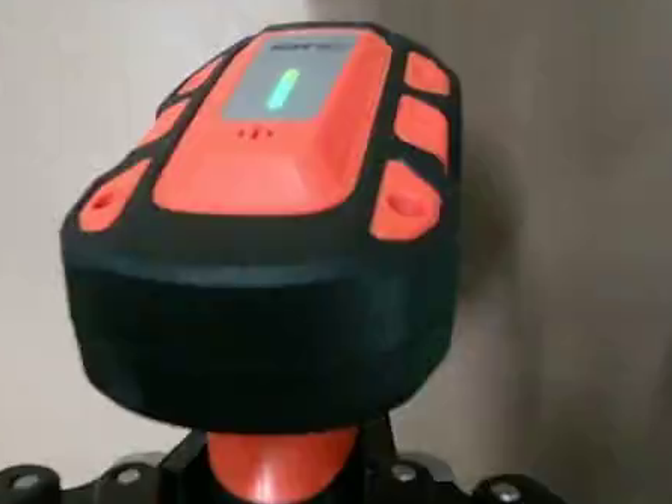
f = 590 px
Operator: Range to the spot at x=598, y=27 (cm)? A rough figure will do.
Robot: 20 centimeters
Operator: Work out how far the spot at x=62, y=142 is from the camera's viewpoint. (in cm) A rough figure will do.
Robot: 25 centimeters
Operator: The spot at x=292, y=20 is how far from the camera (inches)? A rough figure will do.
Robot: 8 inches
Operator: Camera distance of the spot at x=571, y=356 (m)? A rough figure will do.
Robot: 0.28 meters
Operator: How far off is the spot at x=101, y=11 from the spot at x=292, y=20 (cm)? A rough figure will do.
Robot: 7 centimeters
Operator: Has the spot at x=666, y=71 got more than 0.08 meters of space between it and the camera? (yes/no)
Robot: yes
